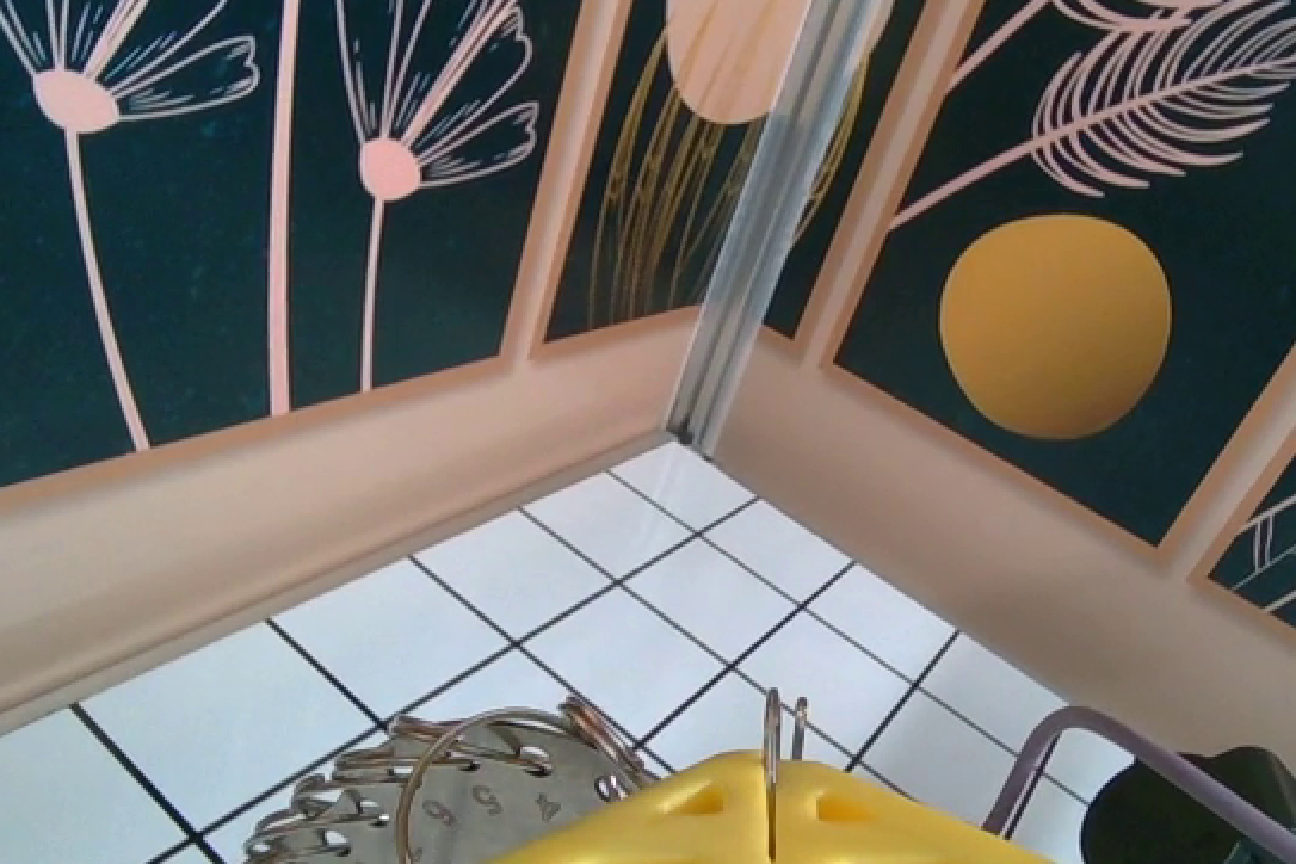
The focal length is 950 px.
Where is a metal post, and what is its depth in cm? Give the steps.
Pixel: (793, 173)
Edges: (756, 150), (817, 172)
Size in pixels = √((817 - 756)² + (172 - 150)²) = 65 px
True size ≈ 5.3 cm
Depth = focal length × true size / size in pixels = 950 × 5.3 / 65 = 77.5 cm
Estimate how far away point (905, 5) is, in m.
0.72
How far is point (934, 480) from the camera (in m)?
0.82
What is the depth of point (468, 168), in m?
0.52
